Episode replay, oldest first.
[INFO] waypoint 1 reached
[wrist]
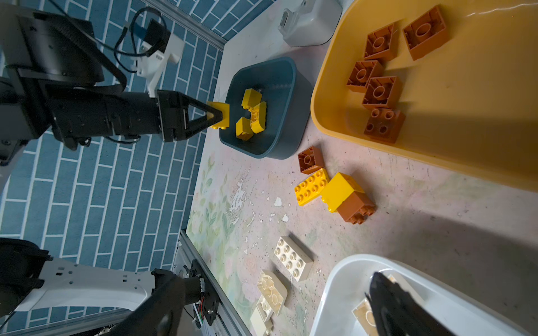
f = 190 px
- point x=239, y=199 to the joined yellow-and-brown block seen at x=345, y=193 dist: 30.7 cm.
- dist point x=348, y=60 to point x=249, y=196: 31.6 cm.
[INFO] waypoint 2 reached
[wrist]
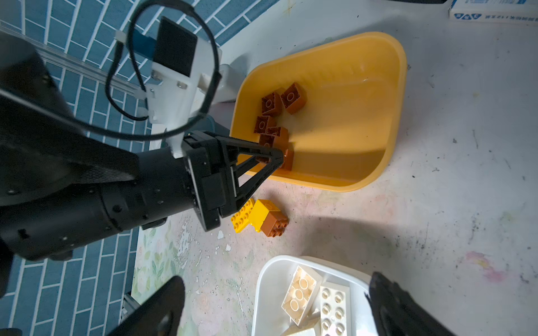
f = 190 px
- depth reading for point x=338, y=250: 25.5 cm.
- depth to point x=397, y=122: 17.5 cm.
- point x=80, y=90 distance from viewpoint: 63.6 cm.
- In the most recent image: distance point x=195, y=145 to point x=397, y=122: 18.0 cm.
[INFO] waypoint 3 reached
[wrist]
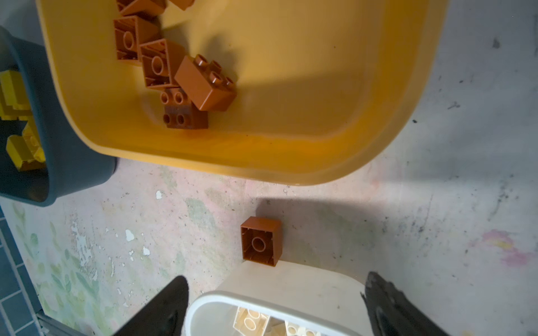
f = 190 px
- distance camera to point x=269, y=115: 15.5 cm.
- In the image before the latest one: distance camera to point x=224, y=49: 50.2 cm.
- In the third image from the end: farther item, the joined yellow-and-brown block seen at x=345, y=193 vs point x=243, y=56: Point x=243, y=56.
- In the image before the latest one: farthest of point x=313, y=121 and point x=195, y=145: Point x=313, y=121.
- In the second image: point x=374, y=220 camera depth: 23.3 cm.
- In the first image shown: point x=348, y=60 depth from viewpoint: 25.6 cm.
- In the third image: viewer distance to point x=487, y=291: 12.7 cm.
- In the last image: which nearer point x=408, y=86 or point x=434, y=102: Point x=408, y=86.
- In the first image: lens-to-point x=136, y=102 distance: 24.9 cm.
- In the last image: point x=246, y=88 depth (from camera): 15.7 cm.
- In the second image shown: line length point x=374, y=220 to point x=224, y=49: 52.0 cm.
